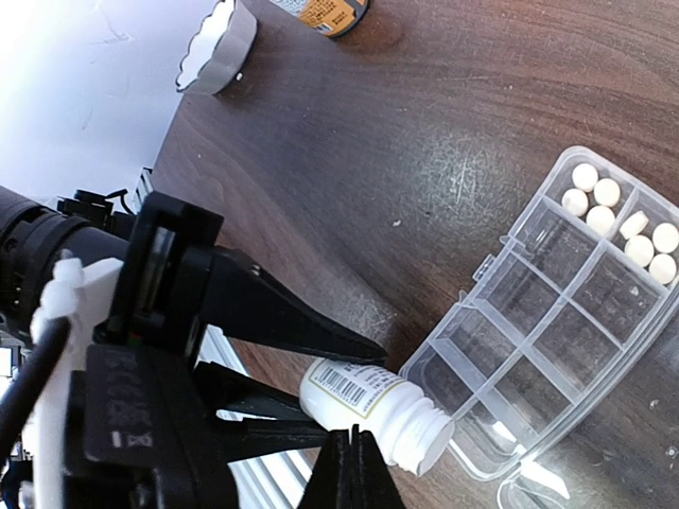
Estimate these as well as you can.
From the viewpoint of this photo, the spot at pixel (648, 337) is 9.8cm away.
Between the spot at pixel (568, 39) and the spot at pixel (109, 335), the one closer to the camera is the spot at pixel (109, 335).
Measured from the camera, the spot at pixel (316, 28) is 24.7cm away.
Of the spot at pixel (265, 202) and the spot at pixel (500, 288), the more remote from the camera is the spot at pixel (265, 202).
In this image, the depth of the spot at pixel (133, 472) is roughly 3.3cm.
